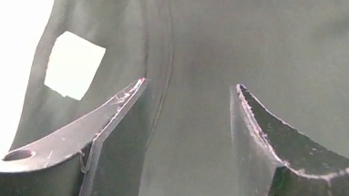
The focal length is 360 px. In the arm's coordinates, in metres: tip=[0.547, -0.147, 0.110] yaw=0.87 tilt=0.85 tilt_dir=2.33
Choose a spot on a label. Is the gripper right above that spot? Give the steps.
Label: pixel (74, 64)
Where the gripper would land: (178, 71)
Gap right in the picture ~ -0.064 m
Gap up in the picture ~ 0.004 m
Picture right, in the arm's axes = (cos(yaw), sin(yaw)) = (cos(0.87), sin(0.87)) = (0.645, 0.764)
Picture up, in the arm's axes = (-sin(yaw), cos(yaw)) = (-0.764, 0.645)
Move = gap right * picture right + gap up * picture up = -0.064 * (0.645, 0.764) + 0.004 * (-0.764, 0.645) = (-0.044, -0.046) m
Goal = tip + move = (0.547, -0.147) + (-0.044, -0.046) = (0.503, -0.193) m
Distance to move = sqrt((-0.044)**2 + (-0.046)**2) = 0.064 m
Lined up (within 0.02 m)? 0.064 >= 0.02, so no
